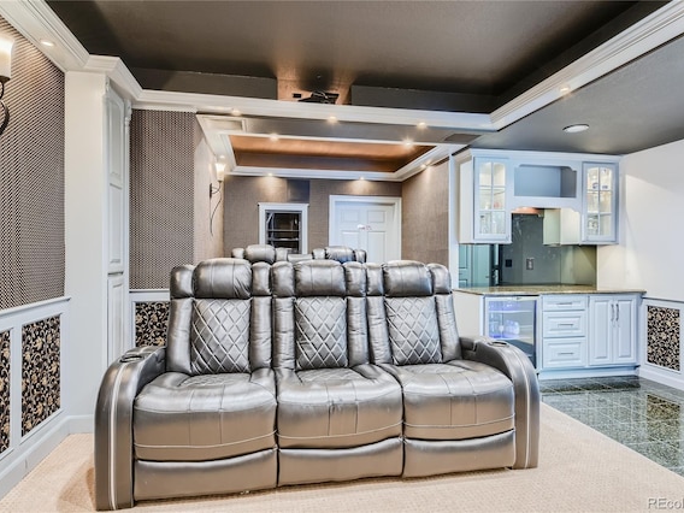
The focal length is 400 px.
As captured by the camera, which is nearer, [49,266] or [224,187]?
[49,266]

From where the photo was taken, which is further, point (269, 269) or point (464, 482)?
point (269, 269)

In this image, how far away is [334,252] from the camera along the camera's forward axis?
4.39 metres

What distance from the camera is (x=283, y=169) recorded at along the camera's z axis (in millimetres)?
6393

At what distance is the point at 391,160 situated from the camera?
661 cm

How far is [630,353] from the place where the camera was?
4481 mm

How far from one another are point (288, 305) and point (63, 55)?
7.03ft

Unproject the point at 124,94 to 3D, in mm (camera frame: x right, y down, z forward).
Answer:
(-1725, -1284, 3181)

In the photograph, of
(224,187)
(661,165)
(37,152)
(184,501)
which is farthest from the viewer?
(224,187)

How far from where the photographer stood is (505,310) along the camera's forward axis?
4331 mm

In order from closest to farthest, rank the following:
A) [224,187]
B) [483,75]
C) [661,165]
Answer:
[483,75] → [661,165] → [224,187]

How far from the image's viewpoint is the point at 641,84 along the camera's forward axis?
2.82 metres

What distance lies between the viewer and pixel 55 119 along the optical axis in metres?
2.66

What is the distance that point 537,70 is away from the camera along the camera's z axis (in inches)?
129

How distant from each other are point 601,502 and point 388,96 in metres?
3.33

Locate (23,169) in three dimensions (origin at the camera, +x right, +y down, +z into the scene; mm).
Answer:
(-1820, -498, 2287)

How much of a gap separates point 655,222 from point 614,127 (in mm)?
1379

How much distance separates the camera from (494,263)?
5.04 m

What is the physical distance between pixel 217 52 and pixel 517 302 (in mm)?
3718

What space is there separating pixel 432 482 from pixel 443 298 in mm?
1244

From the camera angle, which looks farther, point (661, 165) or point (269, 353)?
point (661, 165)

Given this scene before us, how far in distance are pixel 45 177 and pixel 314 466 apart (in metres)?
2.40

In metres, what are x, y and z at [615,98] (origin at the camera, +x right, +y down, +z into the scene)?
(2.08, -1.20, 3.07)
